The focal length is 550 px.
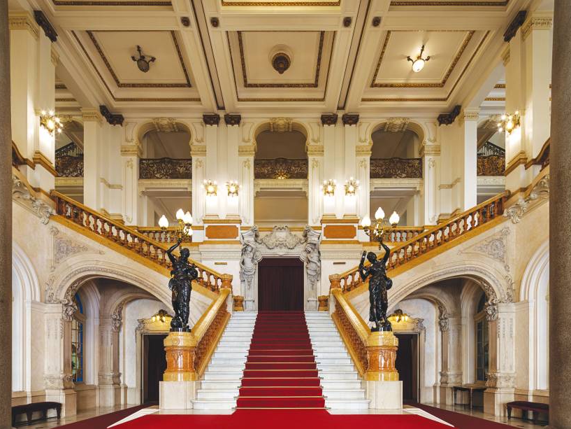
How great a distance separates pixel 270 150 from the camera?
20.5m

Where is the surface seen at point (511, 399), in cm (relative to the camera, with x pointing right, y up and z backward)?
(458, -374, -1114)

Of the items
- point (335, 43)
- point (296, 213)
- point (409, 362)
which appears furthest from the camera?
point (296, 213)

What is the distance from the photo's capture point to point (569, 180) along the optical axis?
6.79 feet

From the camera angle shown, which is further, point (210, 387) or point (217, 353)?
point (217, 353)

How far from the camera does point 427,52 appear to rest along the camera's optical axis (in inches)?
523

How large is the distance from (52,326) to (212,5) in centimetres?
726

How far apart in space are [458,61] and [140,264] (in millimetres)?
9071

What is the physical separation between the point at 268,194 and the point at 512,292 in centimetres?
857

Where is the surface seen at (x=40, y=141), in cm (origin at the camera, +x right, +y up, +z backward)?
(-493, 146, -1097)

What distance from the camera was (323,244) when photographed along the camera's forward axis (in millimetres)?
15284

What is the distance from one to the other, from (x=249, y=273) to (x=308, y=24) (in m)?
6.99

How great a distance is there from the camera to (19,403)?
10221 millimetres

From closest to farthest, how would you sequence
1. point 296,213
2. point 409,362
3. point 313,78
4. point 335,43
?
point 335,43
point 313,78
point 409,362
point 296,213

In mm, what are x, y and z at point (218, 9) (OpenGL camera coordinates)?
(-1342, 4095, -10926)

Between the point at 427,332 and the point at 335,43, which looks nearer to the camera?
the point at 335,43

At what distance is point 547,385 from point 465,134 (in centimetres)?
713

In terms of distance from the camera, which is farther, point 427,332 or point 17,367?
point 427,332

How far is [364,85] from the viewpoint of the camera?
1422cm

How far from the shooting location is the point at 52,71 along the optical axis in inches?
464

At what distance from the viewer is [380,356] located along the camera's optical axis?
26.1 ft

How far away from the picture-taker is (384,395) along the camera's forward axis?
779 cm

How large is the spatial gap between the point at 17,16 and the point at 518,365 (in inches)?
475
